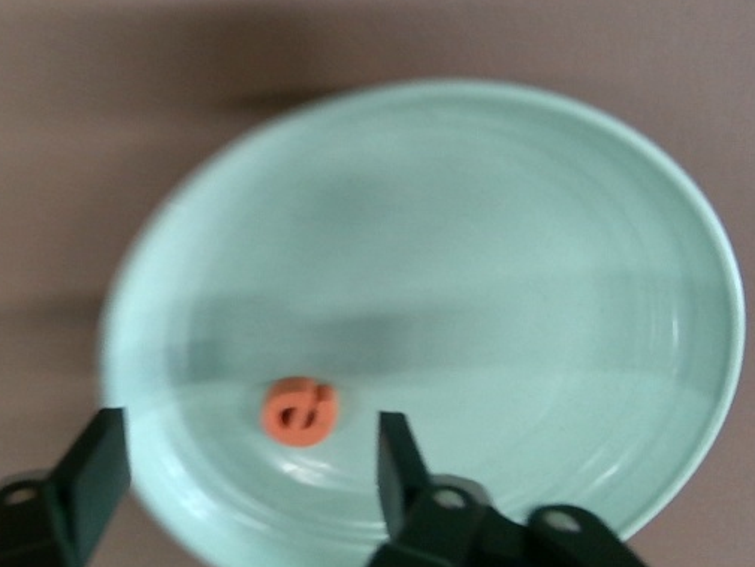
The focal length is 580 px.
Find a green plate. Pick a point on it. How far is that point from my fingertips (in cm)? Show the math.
Where the fingertips would meet: pixel (255, 436), depth: about 16.4 cm
Green plate: pixel (529, 208), depth: about 18.1 cm
Forward = object depth - fingertip depth = 18.1 - 16.4 = 1.7 cm
Right of the fingertips: about 8.5 cm
Down from the fingertips: about -6.5 cm
Distance = sqrt(forward^2 + right^2 + down^2) = sqrt(1.7^2 + 8.5^2 + (-6.5)^2) = 10.8 cm
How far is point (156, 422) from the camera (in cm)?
19.3
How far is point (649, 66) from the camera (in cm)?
16.9
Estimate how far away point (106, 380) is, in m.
0.175
